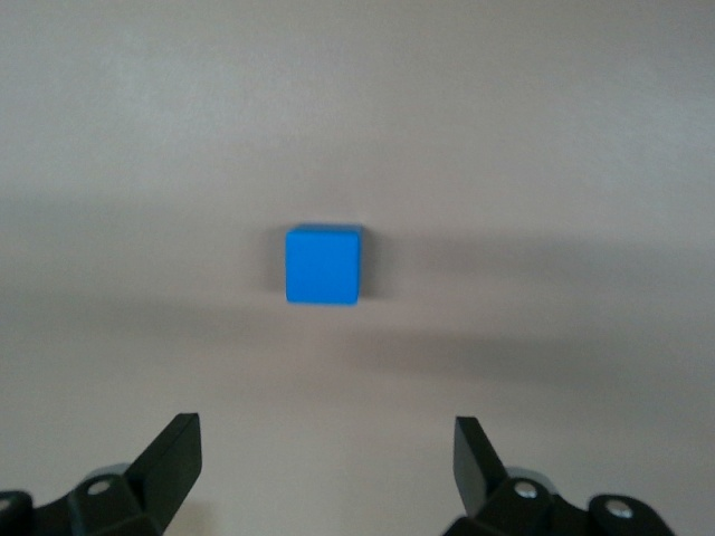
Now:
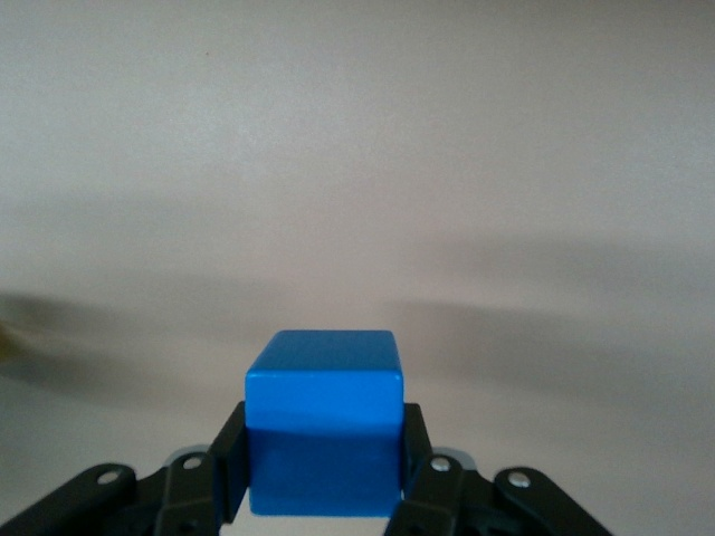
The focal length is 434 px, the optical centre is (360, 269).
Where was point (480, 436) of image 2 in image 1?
[373, 344]
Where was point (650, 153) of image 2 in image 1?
[520, 47]
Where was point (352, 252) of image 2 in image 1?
[234, 157]
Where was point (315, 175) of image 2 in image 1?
[191, 75]
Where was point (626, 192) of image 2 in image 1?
[499, 88]
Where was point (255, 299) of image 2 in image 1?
[136, 212]
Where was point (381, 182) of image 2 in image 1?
[259, 81]
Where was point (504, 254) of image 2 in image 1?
[385, 154]
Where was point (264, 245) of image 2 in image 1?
[141, 152]
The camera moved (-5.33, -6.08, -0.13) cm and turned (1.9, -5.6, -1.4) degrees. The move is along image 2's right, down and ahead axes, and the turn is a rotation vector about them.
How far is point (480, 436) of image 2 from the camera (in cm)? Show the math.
Same point in image 1: (373, 344)
Lens distortion: small
Without the rotation = (373, 344) rotated by (-1.9, 5.6, 1.4) degrees = (414, 360)
Disparity in y = 360 - 436 = -76 px
Pixels from centre = 360 - 269 = 91 px
Depth = (focal length * move down - pixels from centre * move ahead) / disparity = (434 * (-6.08) - 91 * (-0.13)) / (-76) = (-2638.72 - (-11.83)) / (-76) = -2626.89 / (-76) = 34.6 cm
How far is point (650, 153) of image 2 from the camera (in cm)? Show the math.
Same point in image 1: (520, 47)
Lens distortion: small
Without the rotation = (520, 47) rotated by (-1.9, 5.6, 1.4) degrees = (572, 60)
Disparity in y = 60 - 153 = -93 px
Pixels from centre = 60 - 269 = -209 px
Depth = (focal length * move down - pixels from centre * move ahead) / disparity = (434 * (-6.08) - (-209) * (-0.13)) / (-93) = (-2638.72 - 27.17) / (-93) = -2665.89 / (-93) = 28.7 cm
